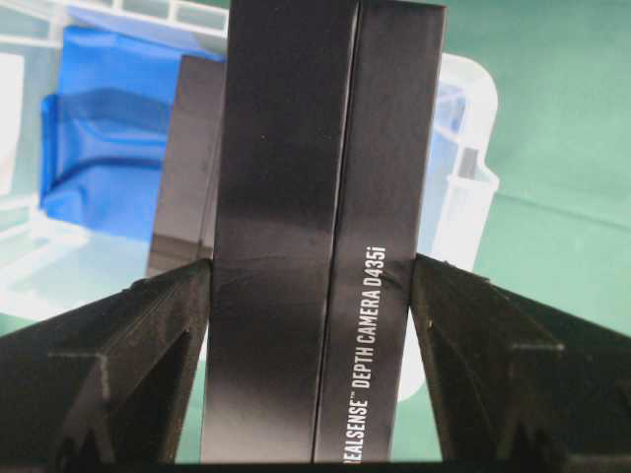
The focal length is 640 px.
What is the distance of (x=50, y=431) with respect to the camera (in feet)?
0.255

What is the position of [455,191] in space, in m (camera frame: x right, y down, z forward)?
(0.076, -0.028, 0.338)

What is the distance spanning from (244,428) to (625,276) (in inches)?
16.23

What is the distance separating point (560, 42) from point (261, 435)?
0.398 meters

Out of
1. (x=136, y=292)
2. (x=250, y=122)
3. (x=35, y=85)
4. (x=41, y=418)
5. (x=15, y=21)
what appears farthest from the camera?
(x=35, y=85)

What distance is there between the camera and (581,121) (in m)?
0.466

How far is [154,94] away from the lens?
490 millimetres

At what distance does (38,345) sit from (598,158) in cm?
46.0

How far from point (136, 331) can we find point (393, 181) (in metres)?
0.071

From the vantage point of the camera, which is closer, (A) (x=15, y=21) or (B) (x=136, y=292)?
(B) (x=136, y=292)

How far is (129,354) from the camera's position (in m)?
0.098

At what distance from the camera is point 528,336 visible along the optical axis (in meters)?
0.096

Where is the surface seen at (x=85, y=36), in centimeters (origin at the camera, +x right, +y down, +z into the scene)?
(-17.2, -15.8, 48.6)

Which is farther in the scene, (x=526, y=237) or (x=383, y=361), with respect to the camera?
(x=526, y=237)

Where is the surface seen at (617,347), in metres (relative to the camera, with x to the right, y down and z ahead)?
(0.044, 0.015, 0.091)

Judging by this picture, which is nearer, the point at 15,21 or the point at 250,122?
the point at 250,122

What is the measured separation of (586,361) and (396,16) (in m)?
0.083

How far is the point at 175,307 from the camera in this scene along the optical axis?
121mm

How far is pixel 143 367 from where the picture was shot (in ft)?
0.345

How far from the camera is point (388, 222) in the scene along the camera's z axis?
0.491ft

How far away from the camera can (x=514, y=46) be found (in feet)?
1.507

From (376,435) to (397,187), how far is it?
6.4cm

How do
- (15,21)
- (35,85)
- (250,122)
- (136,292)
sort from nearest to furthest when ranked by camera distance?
(136,292), (250,122), (15,21), (35,85)
